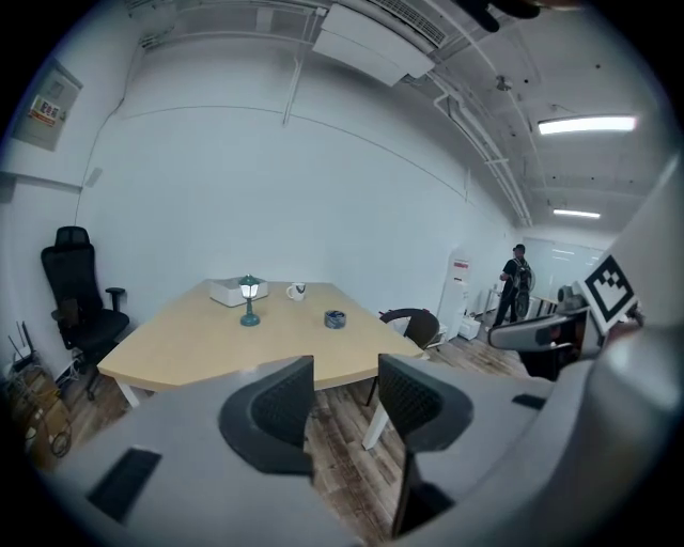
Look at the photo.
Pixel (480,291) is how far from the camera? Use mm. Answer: It's about 2889 mm away.
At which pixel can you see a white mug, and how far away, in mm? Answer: (296,292), 841 mm
